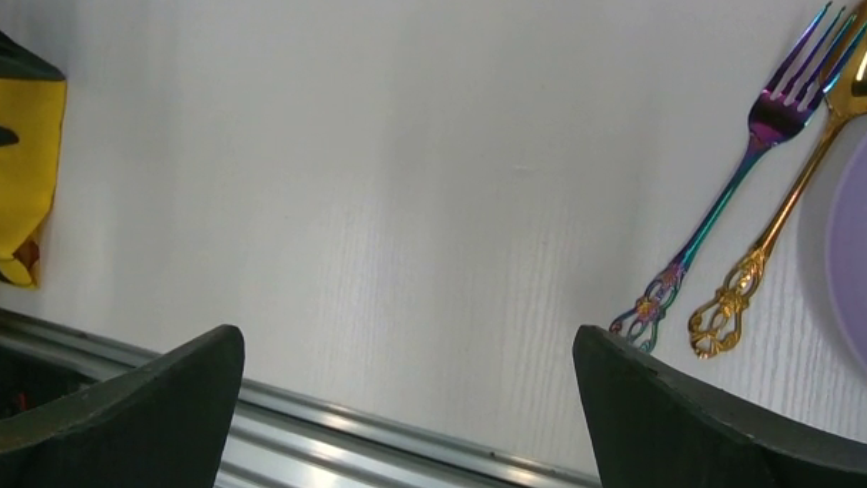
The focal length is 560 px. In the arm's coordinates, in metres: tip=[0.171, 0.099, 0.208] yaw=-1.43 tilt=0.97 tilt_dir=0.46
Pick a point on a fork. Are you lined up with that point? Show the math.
Fork: pixel (729, 194)
Going straight down, the gripper lands at: (549, 299)
Gap right in the image ≈ 0.095 m
Gap up in the image ≈ 0.057 m
Image right, in the arm's axes = (cos(yaw), sin(yaw)) = (cos(-1.43), sin(-1.43)) = (0.140, -0.990)
Image up, in the arm's axes = (-sin(yaw), cos(yaw)) = (0.990, 0.140)
Move = gap right × image right + gap up × image up = 0.095 × (0.140, -0.990) + 0.057 × (0.990, 0.140) = (0.070, -0.086) m
Goal = tip + move = (0.171, 0.099) + (0.070, -0.086) = (0.241, 0.013) m
Distance to move = √(0.070² + (-0.086)²) = 0.111 m
Lined up (within 0.02 m)? 0.111 ≥ 0.02, so no
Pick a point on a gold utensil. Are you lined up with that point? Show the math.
Gold utensil: pixel (777, 229)
Going straight down, the gripper lands at: (549, 299)
Gap right in the image ≈ 0.117 m
Gap up in the image ≈ 0.039 m
Image right, in the arm's axes = (cos(yaw), sin(yaw)) = (cos(-1.43), sin(-1.43)) = (0.140, -0.990)
Image up, in the arm's axes = (-sin(yaw), cos(yaw)) = (0.990, 0.140)
Move = gap right × image right + gap up × image up = 0.117 × (0.140, -0.990) + 0.039 × (0.990, 0.140) = (0.055, -0.110) m
Goal = tip + move = (0.171, 0.099) + (0.055, -0.110) = (0.226, -0.011) m
Distance to move = √(0.055² + (-0.110)²) = 0.123 m
Lined up (within 0.02 m)? 0.123 ≥ 0.02, so no
